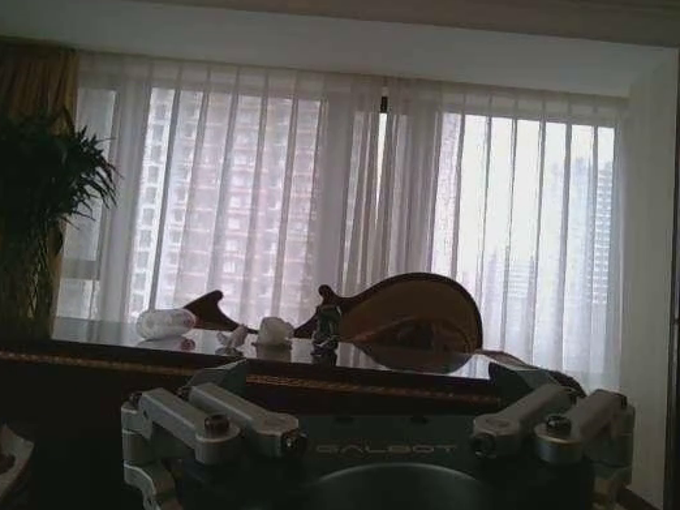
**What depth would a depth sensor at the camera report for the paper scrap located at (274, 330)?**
3.7 ft.

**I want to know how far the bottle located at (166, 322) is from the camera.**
3.6 ft.

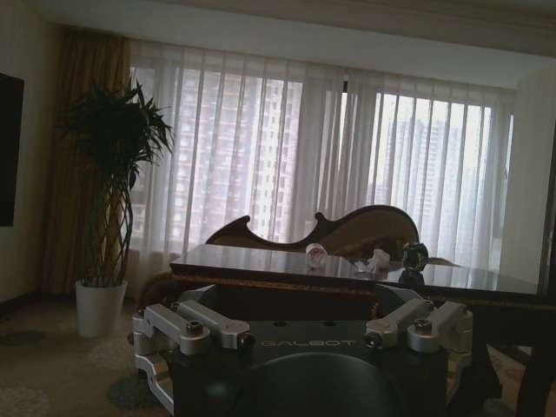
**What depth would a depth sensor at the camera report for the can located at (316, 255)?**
3.4 ft.

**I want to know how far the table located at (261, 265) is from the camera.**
3.3 ft.

